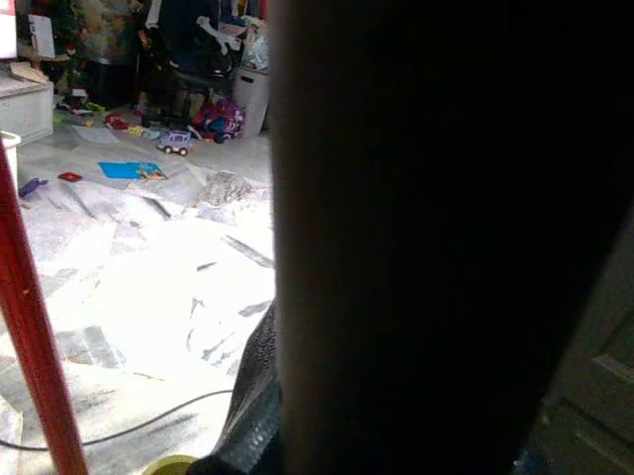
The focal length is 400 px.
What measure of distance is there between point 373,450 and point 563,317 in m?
0.036

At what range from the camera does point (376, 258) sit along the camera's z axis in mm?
61

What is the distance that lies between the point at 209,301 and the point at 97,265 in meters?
0.380

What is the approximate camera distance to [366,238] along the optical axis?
0.060 meters

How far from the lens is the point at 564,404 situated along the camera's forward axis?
0.535m

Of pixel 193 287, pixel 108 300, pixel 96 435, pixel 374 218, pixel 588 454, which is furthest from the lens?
pixel 193 287

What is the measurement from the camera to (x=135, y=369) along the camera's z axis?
3.303 feet

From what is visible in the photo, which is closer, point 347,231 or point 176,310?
point 347,231

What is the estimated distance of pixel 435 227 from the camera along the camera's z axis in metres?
0.061

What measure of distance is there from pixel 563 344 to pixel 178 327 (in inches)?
48.13

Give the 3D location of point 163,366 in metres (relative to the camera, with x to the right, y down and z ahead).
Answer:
(-0.393, 0.343, 1.039)

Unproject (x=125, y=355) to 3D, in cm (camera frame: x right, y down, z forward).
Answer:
(-49.0, 31.3, 103.3)

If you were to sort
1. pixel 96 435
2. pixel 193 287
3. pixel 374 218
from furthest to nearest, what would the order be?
pixel 193 287 → pixel 96 435 → pixel 374 218

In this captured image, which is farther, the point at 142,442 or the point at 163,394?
the point at 163,394

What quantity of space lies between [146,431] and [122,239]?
31.35 inches

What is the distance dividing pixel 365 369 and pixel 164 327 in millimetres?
1210

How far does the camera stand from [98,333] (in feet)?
3.519

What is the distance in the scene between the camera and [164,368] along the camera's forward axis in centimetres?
103.4

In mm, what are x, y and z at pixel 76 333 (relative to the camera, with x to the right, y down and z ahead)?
(-625, 262, 1053)

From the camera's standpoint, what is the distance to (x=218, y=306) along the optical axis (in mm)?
1305

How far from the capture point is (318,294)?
0.204 feet

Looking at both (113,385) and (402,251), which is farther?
(113,385)
